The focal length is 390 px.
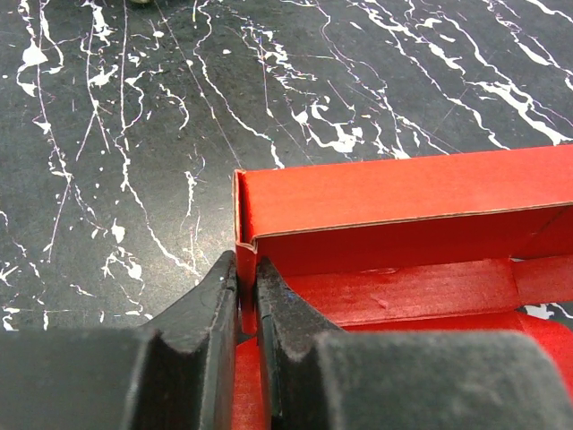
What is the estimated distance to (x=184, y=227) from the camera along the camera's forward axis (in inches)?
7.27

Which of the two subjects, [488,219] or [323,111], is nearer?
[488,219]

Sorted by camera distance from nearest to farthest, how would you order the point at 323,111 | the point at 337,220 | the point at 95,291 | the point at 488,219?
the point at 337,220 < the point at 488,219 < the point at 95,291 < the point at 323,111

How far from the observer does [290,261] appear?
0.151m

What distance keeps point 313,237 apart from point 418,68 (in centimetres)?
19.5

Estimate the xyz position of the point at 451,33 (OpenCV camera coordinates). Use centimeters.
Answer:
(12.4, -13.6, 30.2)

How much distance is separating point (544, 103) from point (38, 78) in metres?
0.327

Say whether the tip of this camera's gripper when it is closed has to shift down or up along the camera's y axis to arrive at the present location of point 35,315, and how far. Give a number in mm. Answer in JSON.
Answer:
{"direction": "down", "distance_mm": 23}

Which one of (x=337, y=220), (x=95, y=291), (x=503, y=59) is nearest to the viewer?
(x=337, y=220)

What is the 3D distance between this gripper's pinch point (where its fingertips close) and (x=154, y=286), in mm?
49

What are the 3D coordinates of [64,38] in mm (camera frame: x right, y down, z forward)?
(-145, -116, 241)

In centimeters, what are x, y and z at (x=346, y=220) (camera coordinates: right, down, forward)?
(1.5, 0.2, 10.2)

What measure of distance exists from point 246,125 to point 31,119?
0.121 metres

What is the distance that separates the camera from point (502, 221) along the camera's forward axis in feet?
0.458

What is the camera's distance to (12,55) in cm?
22.7

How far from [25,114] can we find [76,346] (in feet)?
0.746

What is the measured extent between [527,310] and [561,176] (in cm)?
10.1

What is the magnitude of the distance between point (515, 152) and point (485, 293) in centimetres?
8.3

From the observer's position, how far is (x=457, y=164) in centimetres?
11.4

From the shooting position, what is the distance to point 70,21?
25.1cm

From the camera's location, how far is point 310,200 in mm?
105

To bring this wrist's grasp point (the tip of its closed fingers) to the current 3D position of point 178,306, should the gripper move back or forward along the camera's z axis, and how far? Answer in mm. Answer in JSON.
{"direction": "back", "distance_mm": 56}

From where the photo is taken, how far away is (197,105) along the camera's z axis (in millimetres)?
228

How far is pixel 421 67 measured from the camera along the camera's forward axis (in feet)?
0.904

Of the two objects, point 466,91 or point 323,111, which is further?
point 466,91

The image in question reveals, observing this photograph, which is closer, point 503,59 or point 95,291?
point 95,291

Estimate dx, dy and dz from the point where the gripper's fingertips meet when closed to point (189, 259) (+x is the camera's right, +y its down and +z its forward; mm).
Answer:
(-30, 1, 28)
